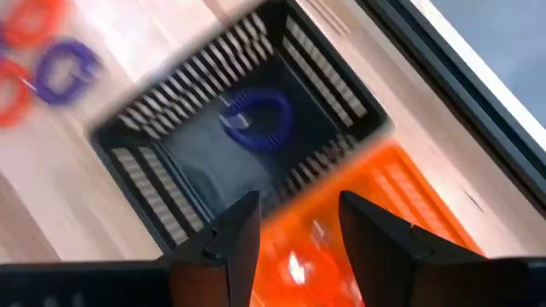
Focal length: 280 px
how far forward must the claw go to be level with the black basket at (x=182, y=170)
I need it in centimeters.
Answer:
10.4 cm
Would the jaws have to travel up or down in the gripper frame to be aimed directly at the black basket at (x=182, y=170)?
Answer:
down
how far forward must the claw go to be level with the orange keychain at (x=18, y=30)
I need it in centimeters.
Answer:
16.1 cm
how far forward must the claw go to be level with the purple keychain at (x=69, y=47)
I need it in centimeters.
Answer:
14.9 cm
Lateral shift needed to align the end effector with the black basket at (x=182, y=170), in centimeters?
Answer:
left: 8.5 cm
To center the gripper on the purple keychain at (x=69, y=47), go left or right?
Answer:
left
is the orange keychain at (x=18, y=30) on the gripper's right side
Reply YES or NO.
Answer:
NO
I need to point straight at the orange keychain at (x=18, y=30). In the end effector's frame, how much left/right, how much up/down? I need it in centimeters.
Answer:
left: 23.3 cm, up: 7.3 cm
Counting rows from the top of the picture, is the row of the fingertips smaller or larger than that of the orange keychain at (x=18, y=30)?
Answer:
larger
